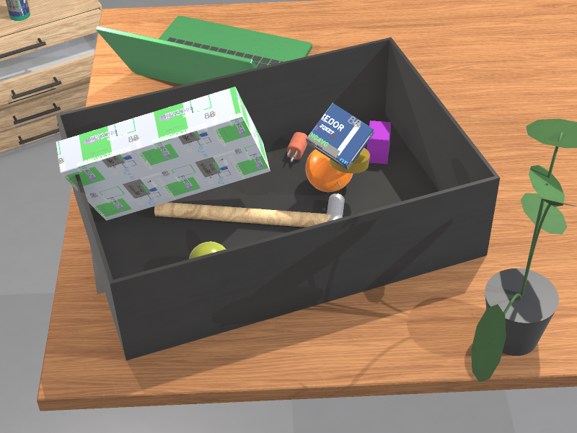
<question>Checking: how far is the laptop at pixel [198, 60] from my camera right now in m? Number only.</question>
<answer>1.82</answer>
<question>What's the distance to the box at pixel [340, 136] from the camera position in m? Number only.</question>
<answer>1.63</answer>
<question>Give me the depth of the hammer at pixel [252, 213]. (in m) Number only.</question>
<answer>1.68</answer>
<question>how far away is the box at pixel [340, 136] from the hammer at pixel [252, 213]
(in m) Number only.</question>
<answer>0.20</answer>
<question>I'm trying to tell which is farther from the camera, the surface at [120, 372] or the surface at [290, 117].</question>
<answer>surface at [290, 117]</answer>
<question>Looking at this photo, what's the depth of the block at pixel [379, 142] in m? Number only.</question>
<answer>1.76</answer>
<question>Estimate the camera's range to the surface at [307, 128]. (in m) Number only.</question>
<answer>1.86</answer>
